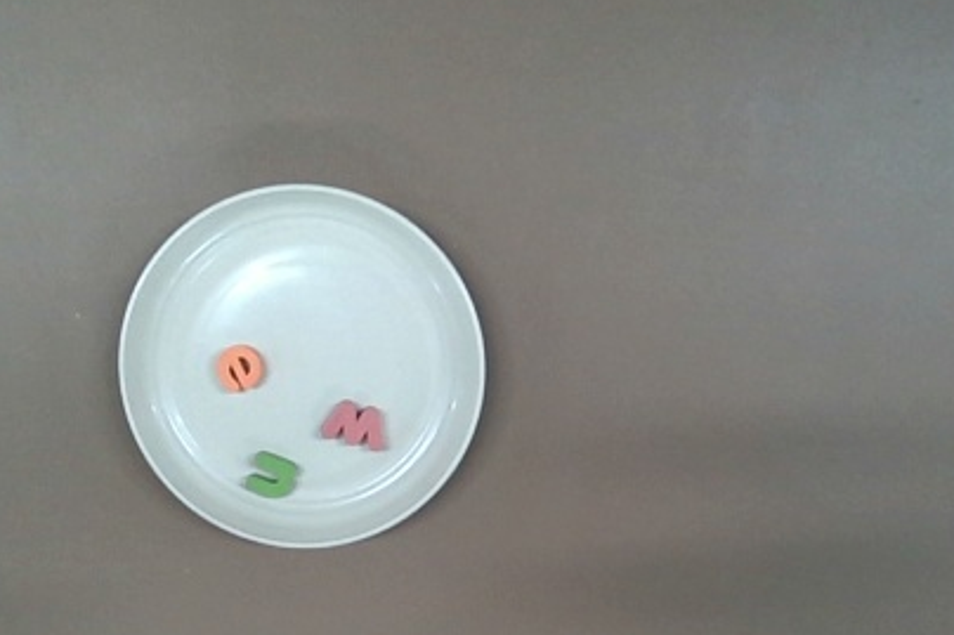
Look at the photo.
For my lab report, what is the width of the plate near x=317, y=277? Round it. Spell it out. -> twenty centimetres
